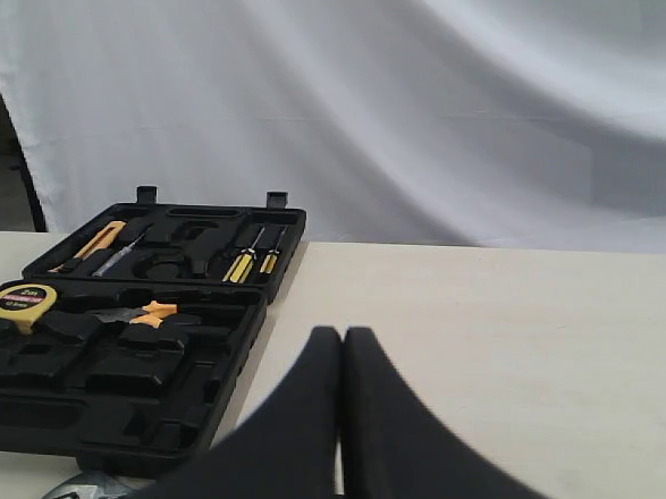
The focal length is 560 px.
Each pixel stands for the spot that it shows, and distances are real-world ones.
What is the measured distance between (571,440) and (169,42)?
0.947 metres

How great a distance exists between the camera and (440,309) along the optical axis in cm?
57.1

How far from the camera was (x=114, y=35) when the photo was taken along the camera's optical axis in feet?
3.450

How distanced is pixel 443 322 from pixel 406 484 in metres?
0.497

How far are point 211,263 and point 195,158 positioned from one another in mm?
569

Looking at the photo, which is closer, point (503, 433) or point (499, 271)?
point (503, 433)

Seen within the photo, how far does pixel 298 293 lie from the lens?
0.605 m

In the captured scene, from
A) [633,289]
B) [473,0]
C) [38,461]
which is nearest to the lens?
[38,461]

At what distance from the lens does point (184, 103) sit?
1.092 m

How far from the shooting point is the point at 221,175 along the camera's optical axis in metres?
1.150

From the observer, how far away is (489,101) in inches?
39.32

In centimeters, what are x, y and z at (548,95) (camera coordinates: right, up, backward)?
(37.6, 26.9, -97.6)

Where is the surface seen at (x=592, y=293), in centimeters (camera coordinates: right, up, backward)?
(27.1, -4.5, -59.4)

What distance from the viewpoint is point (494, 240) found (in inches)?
43.79

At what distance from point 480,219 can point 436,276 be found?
50.5cm

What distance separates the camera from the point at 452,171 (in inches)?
41.97

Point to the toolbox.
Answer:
(210, 414)

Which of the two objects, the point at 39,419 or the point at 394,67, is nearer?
the point at 39,419
